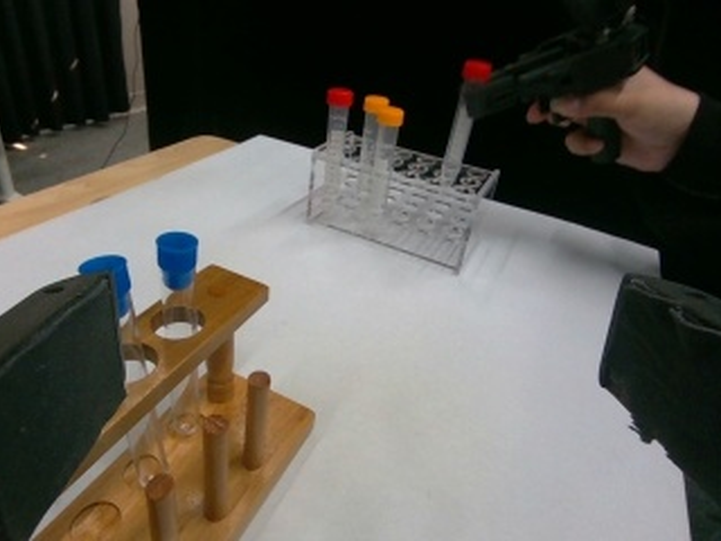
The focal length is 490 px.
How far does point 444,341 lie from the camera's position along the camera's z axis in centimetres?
35.7

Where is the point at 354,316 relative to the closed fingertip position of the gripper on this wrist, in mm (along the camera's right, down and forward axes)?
(-5, 28, 252)

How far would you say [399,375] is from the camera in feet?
1.053

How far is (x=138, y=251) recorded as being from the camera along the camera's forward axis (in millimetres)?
393

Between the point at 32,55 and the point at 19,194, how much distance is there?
76.0cm

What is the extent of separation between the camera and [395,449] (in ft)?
0.887

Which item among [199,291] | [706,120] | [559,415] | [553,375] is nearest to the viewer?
[199,291]

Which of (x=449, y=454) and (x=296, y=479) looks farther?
(x=449, y=454)

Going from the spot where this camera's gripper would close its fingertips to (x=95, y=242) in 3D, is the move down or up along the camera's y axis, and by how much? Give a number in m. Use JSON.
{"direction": "up", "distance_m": 0.031}

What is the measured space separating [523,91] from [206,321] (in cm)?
32.3

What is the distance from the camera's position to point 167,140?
60.21 inches

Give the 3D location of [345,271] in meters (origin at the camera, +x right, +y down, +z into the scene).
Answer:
(-0.013, 0.001, 0.415)

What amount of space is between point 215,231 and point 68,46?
7.204 feet

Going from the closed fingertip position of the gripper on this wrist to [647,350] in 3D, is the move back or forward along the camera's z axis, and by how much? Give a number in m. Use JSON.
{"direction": "back", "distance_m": 0.030}

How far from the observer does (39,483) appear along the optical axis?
63mm

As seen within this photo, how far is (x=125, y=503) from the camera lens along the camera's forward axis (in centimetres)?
20.2

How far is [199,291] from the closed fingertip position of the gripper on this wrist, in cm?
13.2

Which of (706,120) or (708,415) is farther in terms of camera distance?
(706,120)

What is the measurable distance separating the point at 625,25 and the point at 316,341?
0.335 meters

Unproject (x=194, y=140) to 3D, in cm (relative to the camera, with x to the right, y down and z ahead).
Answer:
(-23.9, -18.6, 68.2)

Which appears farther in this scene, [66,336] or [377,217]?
[377,217]

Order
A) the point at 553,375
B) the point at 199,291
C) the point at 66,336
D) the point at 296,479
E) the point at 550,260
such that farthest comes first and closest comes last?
the point at 550,260, the point at 553,375, the point at 296,479, the point at 199,291, the point at 66,336

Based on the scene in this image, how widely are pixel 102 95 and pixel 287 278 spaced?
2.387 meters

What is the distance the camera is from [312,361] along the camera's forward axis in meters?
0.318

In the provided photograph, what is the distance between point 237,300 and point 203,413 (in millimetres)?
71

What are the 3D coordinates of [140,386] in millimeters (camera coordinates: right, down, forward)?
(-80, 42, 170)

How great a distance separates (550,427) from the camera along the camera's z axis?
30.5 cm
